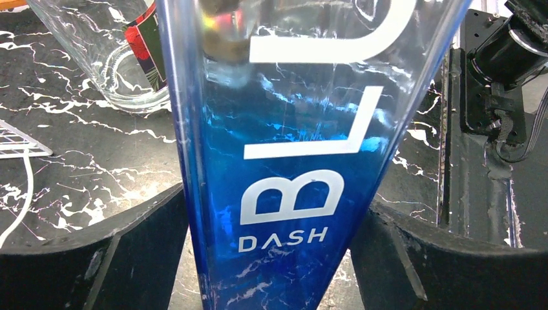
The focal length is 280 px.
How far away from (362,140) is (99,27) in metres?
0.207

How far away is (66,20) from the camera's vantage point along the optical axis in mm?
189

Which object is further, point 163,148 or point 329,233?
point 163,148

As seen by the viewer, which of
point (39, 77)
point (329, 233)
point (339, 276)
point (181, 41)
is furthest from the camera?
point (39, 77)

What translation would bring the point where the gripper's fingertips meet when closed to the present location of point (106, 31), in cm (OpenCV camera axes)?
(-11.4, -10.8, 4.9)

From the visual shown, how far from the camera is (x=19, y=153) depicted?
0.267 meters

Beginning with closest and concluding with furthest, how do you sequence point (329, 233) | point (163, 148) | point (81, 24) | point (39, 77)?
point (329, 233), point (81, 24), point (163, 148), point (39, 77)

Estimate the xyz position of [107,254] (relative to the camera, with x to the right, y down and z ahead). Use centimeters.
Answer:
(-4.3, 2.6, 7.4)

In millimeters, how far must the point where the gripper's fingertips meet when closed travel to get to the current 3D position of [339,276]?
148

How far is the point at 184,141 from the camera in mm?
71

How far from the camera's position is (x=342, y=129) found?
0.072 metres

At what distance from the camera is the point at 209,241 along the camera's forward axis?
9.2cm

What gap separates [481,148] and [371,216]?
290mm

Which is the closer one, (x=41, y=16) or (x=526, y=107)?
(x=41, y=16)

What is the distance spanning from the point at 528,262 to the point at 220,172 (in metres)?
0.064

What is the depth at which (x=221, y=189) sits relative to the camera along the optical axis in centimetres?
7.9

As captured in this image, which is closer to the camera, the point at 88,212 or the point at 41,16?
the point at 41,16

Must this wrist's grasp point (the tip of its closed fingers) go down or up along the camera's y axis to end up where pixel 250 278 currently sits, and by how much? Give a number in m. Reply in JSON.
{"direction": "down", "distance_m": 0.029}

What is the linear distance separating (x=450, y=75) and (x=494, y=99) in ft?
0.182

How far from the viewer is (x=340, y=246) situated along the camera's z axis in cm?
10.8

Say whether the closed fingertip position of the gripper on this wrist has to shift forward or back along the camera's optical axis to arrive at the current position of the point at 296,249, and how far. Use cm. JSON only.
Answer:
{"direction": "back", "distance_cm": 4.7}

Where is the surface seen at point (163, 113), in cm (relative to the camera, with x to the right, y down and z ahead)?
(-11.4, -4.8, 29.9)

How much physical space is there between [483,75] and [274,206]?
14.95 inches

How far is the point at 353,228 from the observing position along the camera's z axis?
103mm

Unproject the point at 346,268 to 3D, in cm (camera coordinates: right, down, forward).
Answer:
(7.0, 10.1, 25.2)

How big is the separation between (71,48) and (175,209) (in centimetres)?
18.0

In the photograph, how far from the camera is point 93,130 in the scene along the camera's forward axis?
287 millimetres
